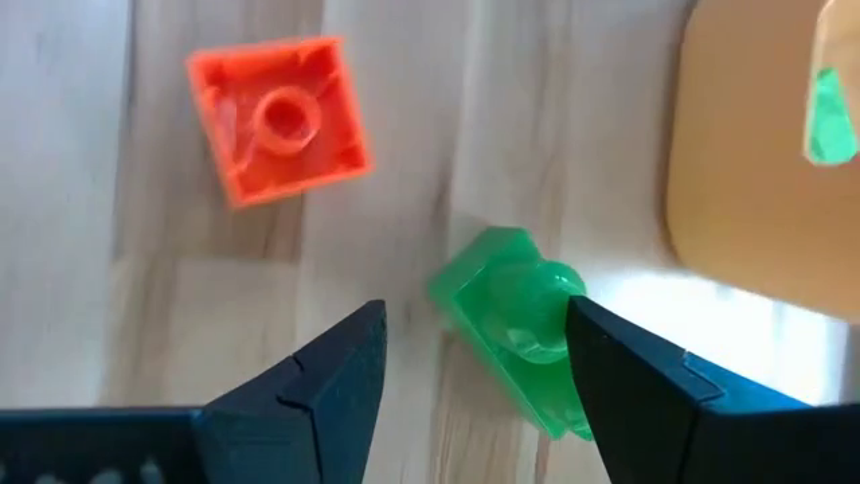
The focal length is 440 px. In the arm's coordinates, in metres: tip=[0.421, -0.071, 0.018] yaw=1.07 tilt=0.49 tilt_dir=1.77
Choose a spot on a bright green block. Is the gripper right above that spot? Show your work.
Bright green block: pixel (503, 289)
Spot straight below the gripper: (460, 309)
Error right in the image ≈ 0.008 m
Error up in the image ≈ 0.006 m
Image right, in the arm's axes = (cos(yaw), sin(yaw)) = (cos(1.07), sin(1.07)) = (0.480, 0.877)
Image up, in the arm's axes = (-sin(yaw), cos(yaw)) = (-0.877, 0.480)
Move = error right × image right + error up × image up = 0.008 × (0.480, 0.877) + 0.006 × (-0.877, 0.480) = (-0.001, 0.010) m
Goal = tip + move = (0.421, -0.071) + (-0.001, 0.010) = (0.420, -0.061) m
Distance to move = √((-0.001)² + 0.010²) = 0.010 m
Lined up (within 0.02 m)? 0.010 < 0.02, so yes
